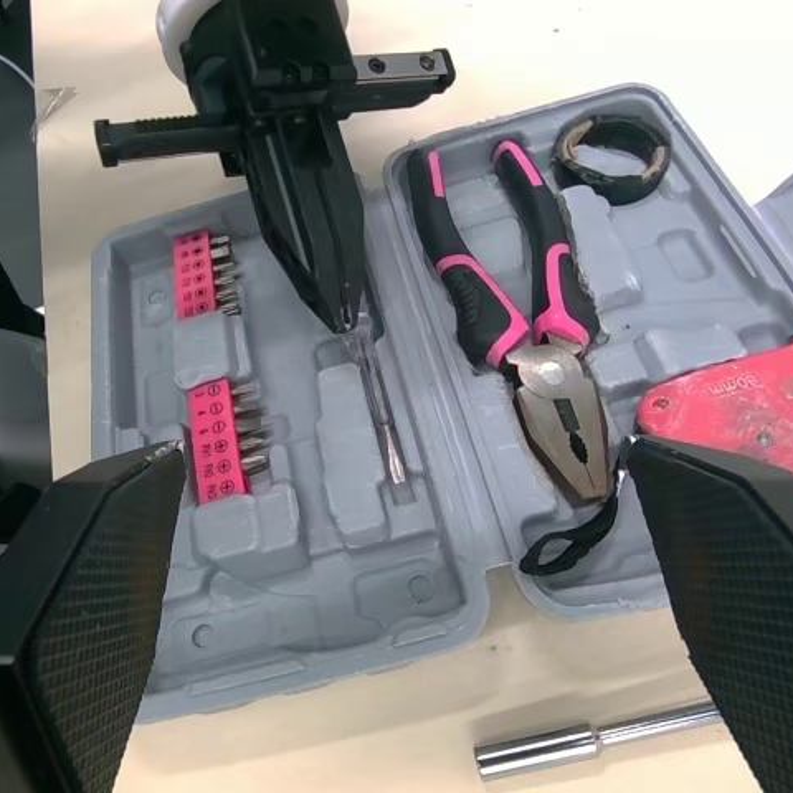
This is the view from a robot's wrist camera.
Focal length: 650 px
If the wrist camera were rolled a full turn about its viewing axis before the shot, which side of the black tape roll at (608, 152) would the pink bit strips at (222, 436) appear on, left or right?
left
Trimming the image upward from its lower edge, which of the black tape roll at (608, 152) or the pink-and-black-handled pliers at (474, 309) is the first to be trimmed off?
the pink-and-black-handled pliers
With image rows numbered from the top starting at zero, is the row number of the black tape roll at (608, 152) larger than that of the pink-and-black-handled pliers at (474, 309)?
no
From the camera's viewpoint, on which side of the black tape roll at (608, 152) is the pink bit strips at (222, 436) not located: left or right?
right
